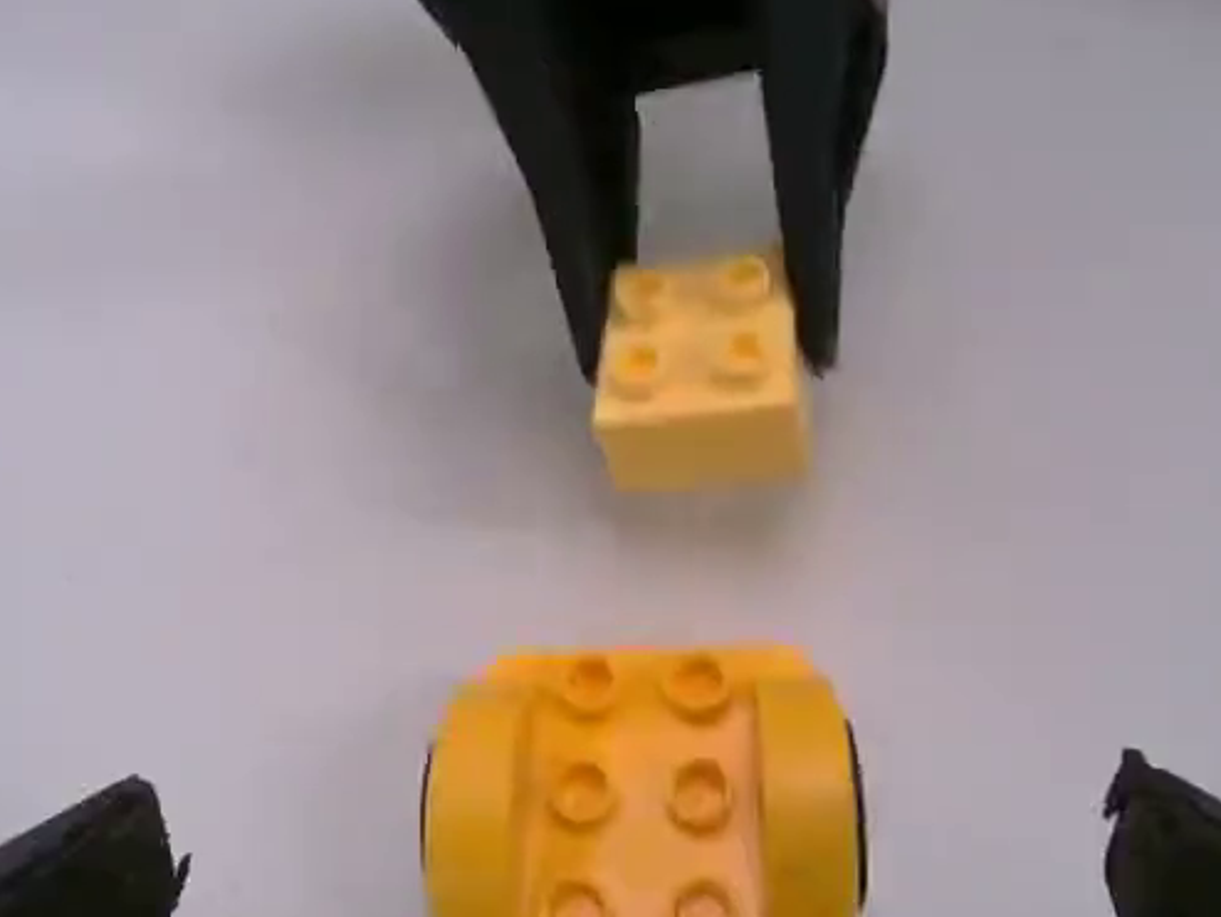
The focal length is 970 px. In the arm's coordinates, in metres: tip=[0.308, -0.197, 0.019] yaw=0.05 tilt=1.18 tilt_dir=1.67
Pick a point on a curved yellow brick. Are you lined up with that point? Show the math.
Curved yellow brick: at (804, 762)
Going straight down, the gripper lands at: (673, 914)
Offset right in the image: about 0.018 m
Offset up in the image: about 0.017 m
Image right, in the arm's axes = (cos(yaw), sin(yaw)) = (cos(0.05), sin(0.05)) = (0.999, 0.050)
Image up, in the arm's axes = (-sin(yaw), cos(yaw)) = (-0.050, 0.999)
Move = offset right * image right + offset up * image up = 0.018 * (0.999, 0.050) + 0.017 * (-0.050, 0.999) = (0.017, 0.018) m
Target = tip + move = (0.308, -0.197) + (0.017, 0.018) = (0.325, -0.179) m
Distance to move = sqrt(0.017^2 + 0.018^2) = 0.025 m
Lined up (within 0.02 m)? 0.025 >= 0.02, so no
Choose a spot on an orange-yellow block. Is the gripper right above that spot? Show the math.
Orange-yellow block: at (700, 381)
Going straight down, the gripper lands at: (673, 914)
Offset right in the image: about 0.009 m
Offset up in the image: about 0.073 m
Image right, in the arm's axes = (cos(yaw), sin(yaw)) = (cos(0.05), sin(0.05)) = (0.999, 0.050)
Image up, in the arm's axes = (-sin(yaw), cos(yaw)) = (-0.050, 0.999)
Move = offset right * image right + offset up * image up = 0.009 * (0.999, 0.050) + 0.073 * (-0.050, 0.999) = (0.005, 0.073) m
Target = tip + move = (0.308, -0.197) + (0.005, 0.073) = (0.313, -0.124) m
Distance to move = sqrt(0.005^2 + 0.073^2) = 0.073 m
Lined up (within 0.02 m)? 0.073 >= 0.02, so no
